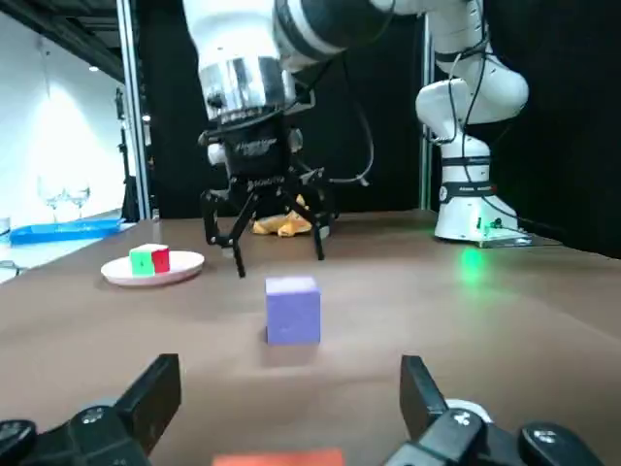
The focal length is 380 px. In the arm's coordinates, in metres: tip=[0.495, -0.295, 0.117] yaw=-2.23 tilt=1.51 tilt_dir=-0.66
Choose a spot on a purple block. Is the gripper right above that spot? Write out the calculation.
Purple block: pixel (292, 309)
Where the gripper would land: below the picture
Gap right in the picture ≈ -0.021 m
Gap up in the picture ≈ 0.249 m
Picture right, in the arm's axes = (cos(yaw), sin(yaw)) = (cos(-2.23), sin(-2.23)) = (-0.612, -0.790)
Picture up, in the arm's axes = (-sin(yaw), cos(yaw)) = (0.790, -0.612)
Move = gap right · picture right + gap up · picture up = -0.021 · (-0.612, -0.790) + 0.249 · (0.790, -0.612) = (0.210, -0.136) m
New position = tip + move = (0.495, -0.295) + (0.210, -0.136) = (0.705, -0.431) m
Length of the move = √(0.210² + (-0.136)²) = 0.250 m
Lined up (within 0.02 m)? 0.250 ≥ 0.02, so no
